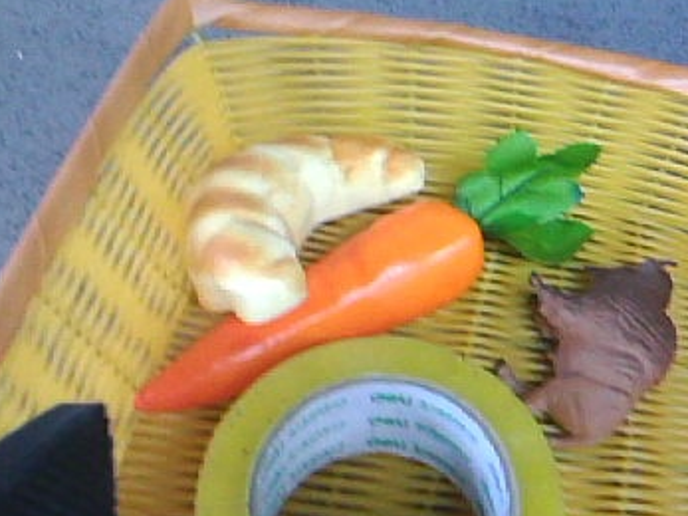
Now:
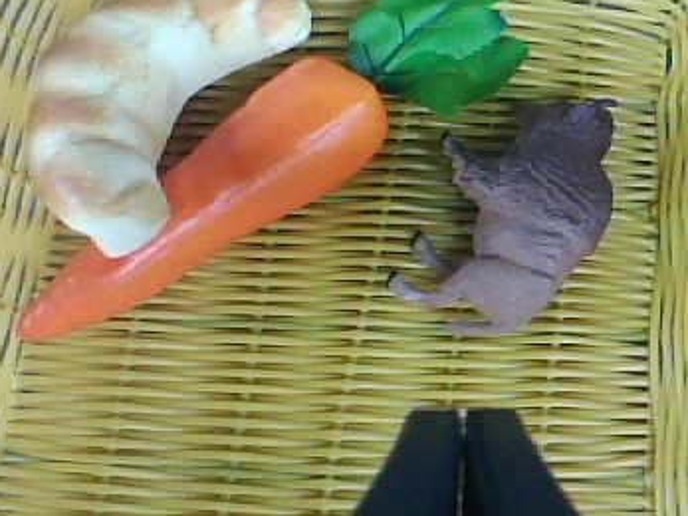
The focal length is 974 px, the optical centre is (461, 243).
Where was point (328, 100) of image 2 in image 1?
[441, 228]
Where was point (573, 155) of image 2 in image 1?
[643, 297]
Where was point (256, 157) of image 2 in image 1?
[379, 266]
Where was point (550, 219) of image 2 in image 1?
[626, 342]
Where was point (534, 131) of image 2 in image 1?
[605, 281]
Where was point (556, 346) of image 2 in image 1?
[627, 470]
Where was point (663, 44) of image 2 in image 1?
out of view
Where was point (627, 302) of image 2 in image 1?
out of view
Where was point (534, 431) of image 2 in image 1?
out of view
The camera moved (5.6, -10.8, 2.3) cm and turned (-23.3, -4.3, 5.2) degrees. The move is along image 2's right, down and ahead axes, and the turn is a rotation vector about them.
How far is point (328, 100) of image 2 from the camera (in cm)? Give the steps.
In image 1: (441, 228)
Lens distortion: small
Corrected for the turn = (441, 228) rotated by (23.3, 4.3, -5.2) degrees = (496, -196)
Disparity in y = -196 - 100 = -296 px
Pixels from centre = -196 - 243 = -439 px
Depth = (focal length * move down - pixels from centre * move ahead) / disparity = (974 * (-10.8) - (-439) * 2.3) / (-296) = (-10519.2 - (-1009.7)) / (-296) = -9509.5 / (-296) = 32.1 cm
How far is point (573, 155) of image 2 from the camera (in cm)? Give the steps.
In image 1: (643, 297)
Lens distortion: small
Corrected for the turn = (643, 297) rotated by (23.3, 4.3, -5.2) degrees = (721, -139)
Disparity in y = -139 - 155 = -294 px
Pixels from centre = -139 - 243 = -382 px
Depth = (focal length * move down - pixels from centre * move ahead) / disparity = (974 * (-10.8) - (-382) * 2.3) / (-294) = (-10519.2 - (-878.6)) / (-294) = -9640.6 / (-294) = 32.8 cm
